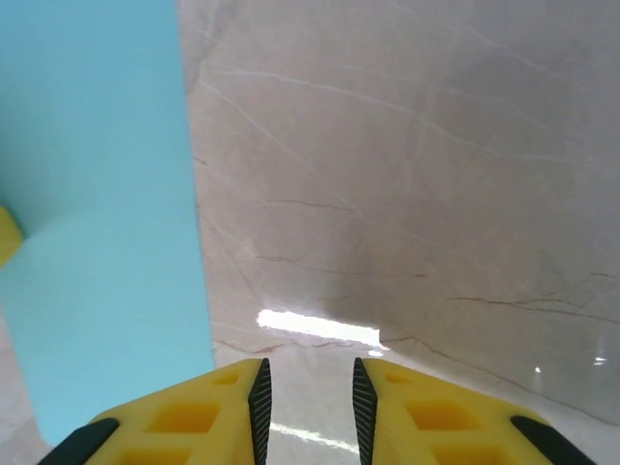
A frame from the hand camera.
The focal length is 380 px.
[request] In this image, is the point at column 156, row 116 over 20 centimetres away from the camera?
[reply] No
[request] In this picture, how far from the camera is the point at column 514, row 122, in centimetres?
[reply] 7.5
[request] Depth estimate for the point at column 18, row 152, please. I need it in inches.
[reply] 5.6
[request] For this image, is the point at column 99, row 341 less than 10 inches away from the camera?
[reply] Yes
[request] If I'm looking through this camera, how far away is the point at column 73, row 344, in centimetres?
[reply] 16.5
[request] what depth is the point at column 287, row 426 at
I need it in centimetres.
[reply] 12.5
